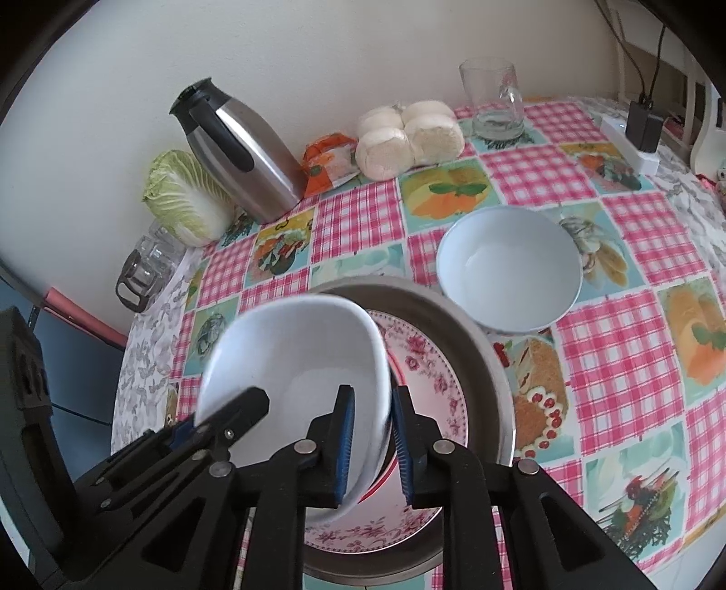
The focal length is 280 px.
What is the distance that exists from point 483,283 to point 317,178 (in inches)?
11.56

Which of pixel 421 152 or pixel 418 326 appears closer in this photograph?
pixel 418 326

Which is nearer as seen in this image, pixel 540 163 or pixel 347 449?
pixel 347 449

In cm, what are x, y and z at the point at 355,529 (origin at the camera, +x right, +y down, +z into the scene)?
(-0.8, 14.7, 15.6)

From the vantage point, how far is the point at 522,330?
0.161 m

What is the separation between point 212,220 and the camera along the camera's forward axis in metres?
0.440

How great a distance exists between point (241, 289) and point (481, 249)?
330 mm

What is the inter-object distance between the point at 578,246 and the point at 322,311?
25.4 cm

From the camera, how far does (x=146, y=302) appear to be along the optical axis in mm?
532

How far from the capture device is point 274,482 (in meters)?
0.061

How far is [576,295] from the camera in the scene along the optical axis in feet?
0.498

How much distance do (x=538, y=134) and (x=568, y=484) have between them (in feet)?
1.458

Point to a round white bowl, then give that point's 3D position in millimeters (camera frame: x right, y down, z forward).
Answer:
(507,272), at (117, -39, 210)

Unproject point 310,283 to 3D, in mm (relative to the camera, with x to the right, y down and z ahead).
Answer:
(-69, -43, 328)

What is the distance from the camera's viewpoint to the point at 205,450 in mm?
83

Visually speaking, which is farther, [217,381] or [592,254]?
[592,254]

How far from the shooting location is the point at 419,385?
19.3 cm

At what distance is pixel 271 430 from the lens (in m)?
0.157
